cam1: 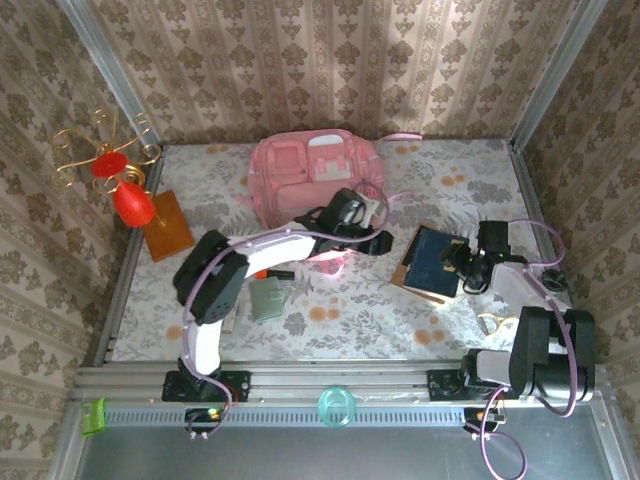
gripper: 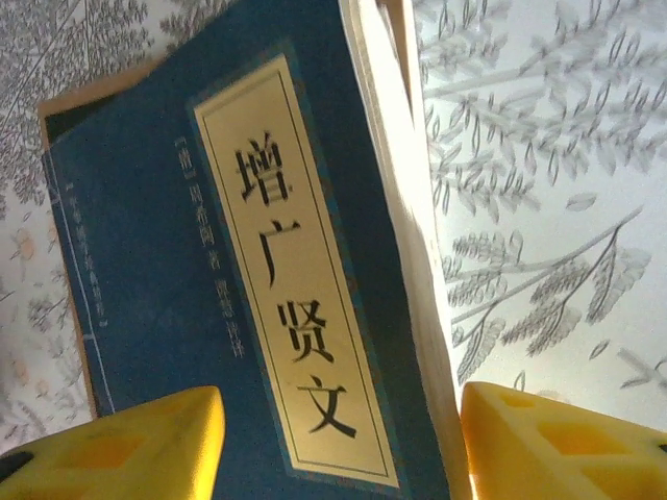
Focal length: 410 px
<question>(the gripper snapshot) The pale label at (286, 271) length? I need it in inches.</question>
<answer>3.5 in.</answer>
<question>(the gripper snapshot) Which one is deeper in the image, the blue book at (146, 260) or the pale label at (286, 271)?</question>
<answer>The blue book.</answer>
